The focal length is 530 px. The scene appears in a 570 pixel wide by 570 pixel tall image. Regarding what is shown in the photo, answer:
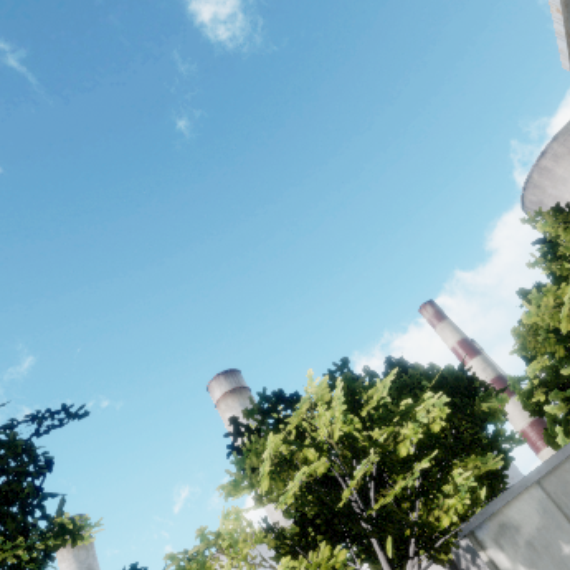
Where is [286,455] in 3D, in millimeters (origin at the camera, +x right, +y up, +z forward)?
(67, -3460, 10993)

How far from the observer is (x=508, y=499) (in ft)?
35.1

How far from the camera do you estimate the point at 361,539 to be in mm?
12939

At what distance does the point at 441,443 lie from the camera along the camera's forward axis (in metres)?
10.5

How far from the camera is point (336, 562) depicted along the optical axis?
39.7ft

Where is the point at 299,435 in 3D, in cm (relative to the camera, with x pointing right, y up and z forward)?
(32, -294, 1056)

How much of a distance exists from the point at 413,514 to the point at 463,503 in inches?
58.9

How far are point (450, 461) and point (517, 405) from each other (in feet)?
230

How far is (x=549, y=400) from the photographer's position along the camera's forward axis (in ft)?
71.5

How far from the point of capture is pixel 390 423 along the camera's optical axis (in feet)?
36.5

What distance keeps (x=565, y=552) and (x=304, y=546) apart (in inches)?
236

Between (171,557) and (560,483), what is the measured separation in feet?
26.1

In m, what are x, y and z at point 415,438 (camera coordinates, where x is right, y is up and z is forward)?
(2.59, -2.99, 10.43)

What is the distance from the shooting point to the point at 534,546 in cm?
1032

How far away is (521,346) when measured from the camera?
1594 centimetres

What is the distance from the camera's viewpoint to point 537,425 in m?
71.2
